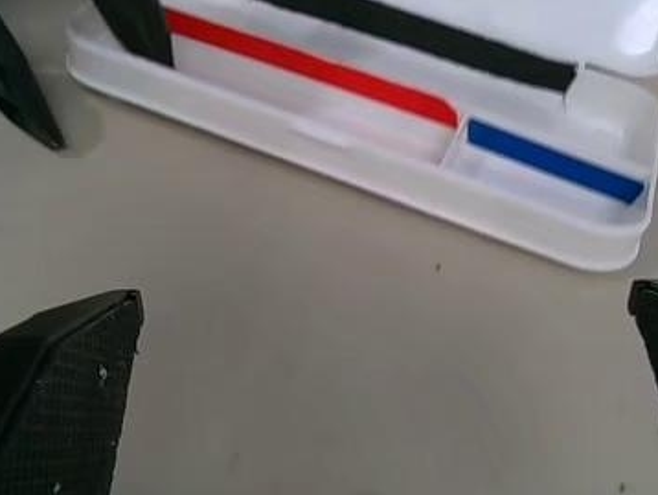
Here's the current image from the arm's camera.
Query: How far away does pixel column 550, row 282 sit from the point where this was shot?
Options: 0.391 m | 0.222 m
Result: 0.222 m
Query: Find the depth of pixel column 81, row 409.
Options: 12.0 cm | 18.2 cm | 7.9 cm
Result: 7.9 cm
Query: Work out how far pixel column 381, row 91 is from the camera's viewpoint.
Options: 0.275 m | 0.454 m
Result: 0.275 m
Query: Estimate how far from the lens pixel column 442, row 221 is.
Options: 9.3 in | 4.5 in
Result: 9.3 in
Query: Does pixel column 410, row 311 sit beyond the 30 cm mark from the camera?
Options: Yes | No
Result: No
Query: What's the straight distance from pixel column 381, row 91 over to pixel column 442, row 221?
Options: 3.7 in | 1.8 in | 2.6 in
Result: 2.6 in
